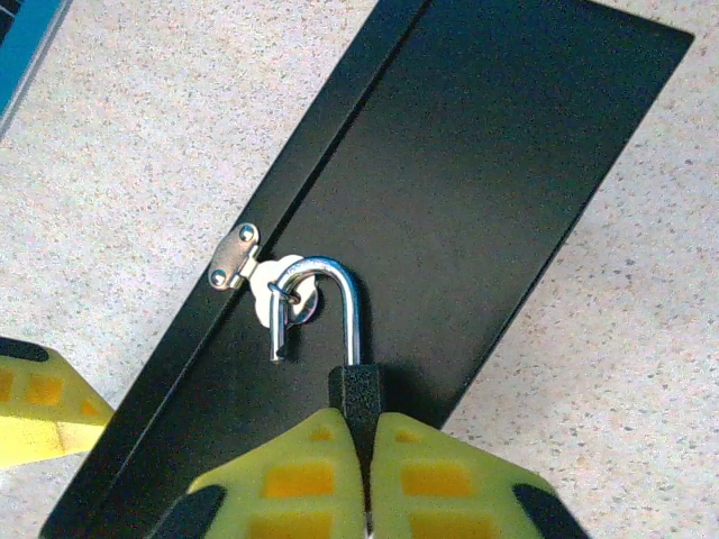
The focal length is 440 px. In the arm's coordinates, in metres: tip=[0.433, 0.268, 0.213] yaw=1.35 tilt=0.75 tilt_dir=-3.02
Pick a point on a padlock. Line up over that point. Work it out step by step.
Padlock: at (357, 387)
Where the gripper would land: (463, 398)
Offset right in the picture ~ -0.001 m
Offset up in the picture ~ 0.010 m
Picture right, in the arm's axes = (cos(yaw), sin(yaw)) = (cos(1.35), sin(1.35)) = (0.219, 0.976)
Picture up, in the arm's axes = (-sin(yaw), cos(yaw)) = (-0.976, 0.219)
Move = offset right * picture right + offset up * picture up = -0.001 * (0.219, 0.976) + 0.010 * (-0.976, 0.219) = (-0.010, 0.001) m
Goal = tip + move = (0.433, 0.268) + (-0.010, 0.001) = (0.423, 0.269) m
Length of the move = sqrt((-0.010)**2 + 0.001**2) = 0.010 m
Lined up already (within 0.02 m)? 0.010 < 0.02, so yes
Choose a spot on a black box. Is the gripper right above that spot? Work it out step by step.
Black box: at (483, 168)
Where the gripper would land: (463, 398)
Offset right in the picture ~ 0.028 m
Offset up in the picture ~ 0.067 m
Picture right, in the arm's axes = (cos(yaw), sin(yaw)) = (cos(1.35), sin(1.35)) = (0.219, 0.976)
Picture up, in the arm's axes = (-sin(yaw), cos(yaw)) = (-0.976, 0.219)
Move = offset right * picture right + offset up * picture up = 0.028 * (0.219, 0.976) + 0.067 * (-0.976, 0.219) = (-0.059, 0.042) m
Goal = tip + move = (0.433, 0.268) + (-0.059, 0.042) = (0.374, 0.310) m
Length of the move = sqrt((-0.059)**2 + 0.042**2) = 0.072 m
Lined up (within 0.02 m)? 0.072 >= 0.02, so no
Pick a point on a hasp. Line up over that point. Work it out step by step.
Hasp: at (234, 256)
Where the gripper would land: (463, 398)
Offset right in the picture ~ -0.047 m
Offset up in the picture ~ 0.049 m
Picture right, in the arm's axes = (cos(yaw), sin(yaw)) = (cos(1.35), sin(1.35)) = (0.219, 0.976)
Picture up, in the arm's axes = (-sin(yaw), cos(yaw)) = (-0.976, 0.219)
Move = offset right * picture right + offset up * picture up = -0.047 * (0.219, 0.976) + 0.049 * (-0.976, 0.219) = (-0.058, -0.035) m
Goal = tip + move = (0.433, 0.268) + (-0.058, -0.035) = (0.375, 0.233) m
Length of the move = sqrt((-0.058)**2 + (-0.035)**2) = 0.068 m
Lined up already (within 0.02 m)? 0.068 >= 0.02, so no
